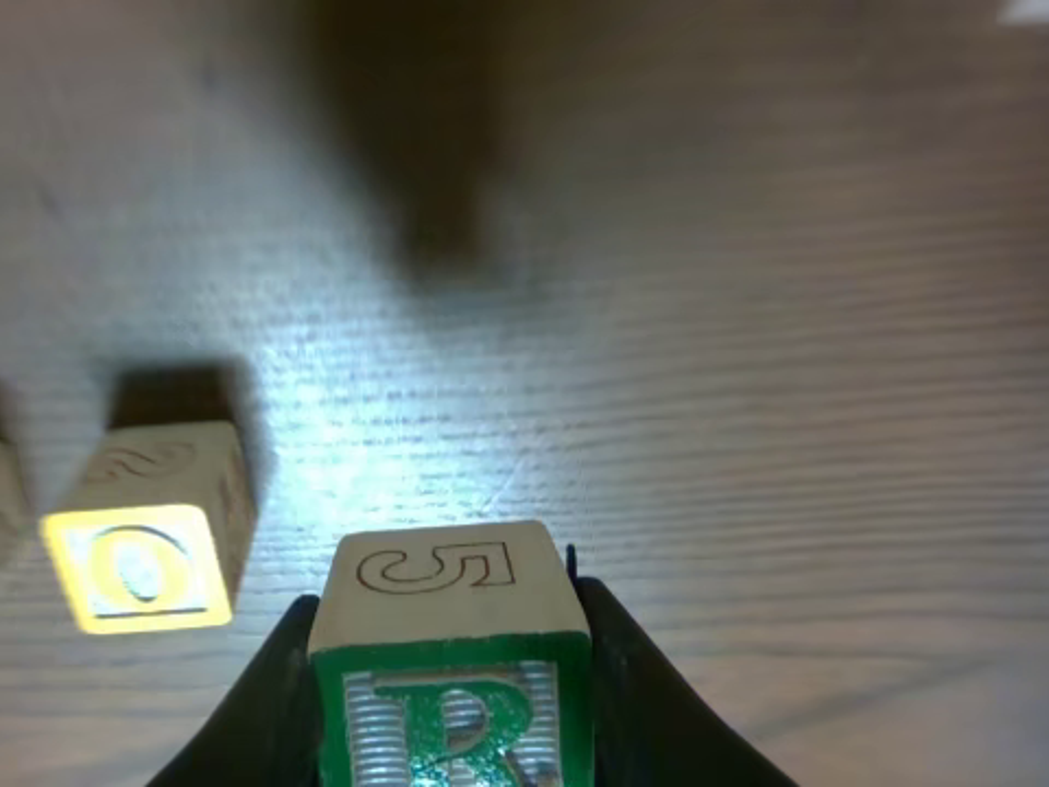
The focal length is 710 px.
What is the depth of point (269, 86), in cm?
12.6
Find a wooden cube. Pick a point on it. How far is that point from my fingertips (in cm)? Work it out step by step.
Where the fingertips would meet: pixel (428, 650), depth ≈ 9.5 cm
Wooden cube: pixel (449, 632), depth ≈ 7.8 cm
Forward = object depth − fingertip depth = 7.8 − 9.5 = -1.7 cm
Right of the fingertips ≈ 0.2 cm
Down from the fingertips ≈ -0.8 cm
Straight-line distance = √(forward² + right² + down²) = √((-1.7)² + 0.2² + (-0.8)²) = 1.9 cm
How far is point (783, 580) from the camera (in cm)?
18.4
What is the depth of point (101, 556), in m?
0.133
